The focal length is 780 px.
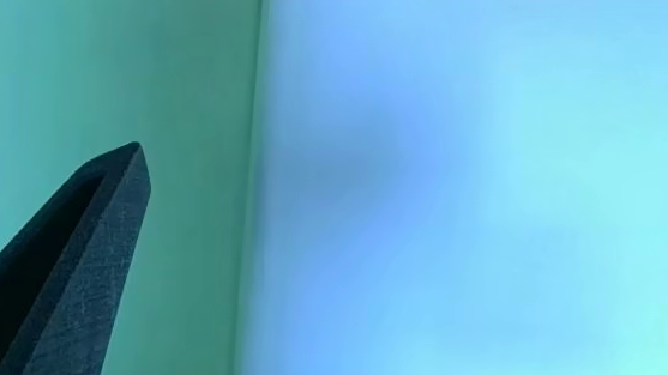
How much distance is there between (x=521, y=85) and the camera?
0.322 metres

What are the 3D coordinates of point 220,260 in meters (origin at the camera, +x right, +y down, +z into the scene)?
(-0.045, 0.030, 0.317)

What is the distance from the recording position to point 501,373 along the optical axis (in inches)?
11.90

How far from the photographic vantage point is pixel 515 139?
12.52 inches

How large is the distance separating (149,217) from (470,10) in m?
0.160

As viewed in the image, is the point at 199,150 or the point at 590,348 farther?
the point at 199,150

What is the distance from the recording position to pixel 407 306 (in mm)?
310

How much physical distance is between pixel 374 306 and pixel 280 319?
0.126 feet

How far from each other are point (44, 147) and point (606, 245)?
0.235 meters

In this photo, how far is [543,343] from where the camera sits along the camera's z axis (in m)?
0.303

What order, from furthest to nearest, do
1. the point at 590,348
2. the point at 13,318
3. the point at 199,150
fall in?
the point at 199,150 → the point at 590,348 → the point at 13,318

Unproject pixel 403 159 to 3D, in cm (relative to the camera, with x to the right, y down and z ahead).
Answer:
(2.9, -1.1, 32.1)

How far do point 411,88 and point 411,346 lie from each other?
0.107 metres

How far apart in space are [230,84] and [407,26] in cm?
7.8

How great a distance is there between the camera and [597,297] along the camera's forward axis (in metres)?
0.304

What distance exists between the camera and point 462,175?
0.317 m

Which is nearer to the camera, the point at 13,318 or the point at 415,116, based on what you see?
the point at 13,318

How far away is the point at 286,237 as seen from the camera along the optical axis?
1.047 feet

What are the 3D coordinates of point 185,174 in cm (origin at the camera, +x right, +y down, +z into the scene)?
(-6.1, -0.5, 32.5)

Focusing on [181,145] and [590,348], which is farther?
[181,145]

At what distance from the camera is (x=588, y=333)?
30.2 centimetres

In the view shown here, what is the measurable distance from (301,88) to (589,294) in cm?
14.5

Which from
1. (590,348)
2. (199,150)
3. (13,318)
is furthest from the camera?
(199,150)
